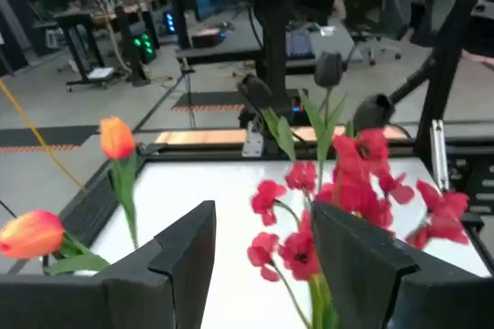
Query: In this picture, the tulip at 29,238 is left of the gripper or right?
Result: left
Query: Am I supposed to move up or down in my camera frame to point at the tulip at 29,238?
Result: down
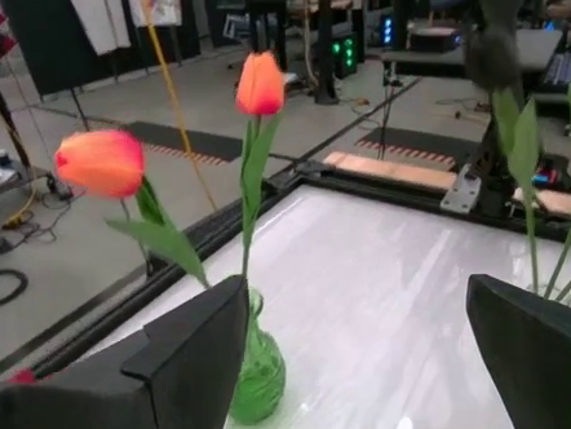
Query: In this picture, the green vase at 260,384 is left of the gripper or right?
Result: left
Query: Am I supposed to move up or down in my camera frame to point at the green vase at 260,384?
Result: down
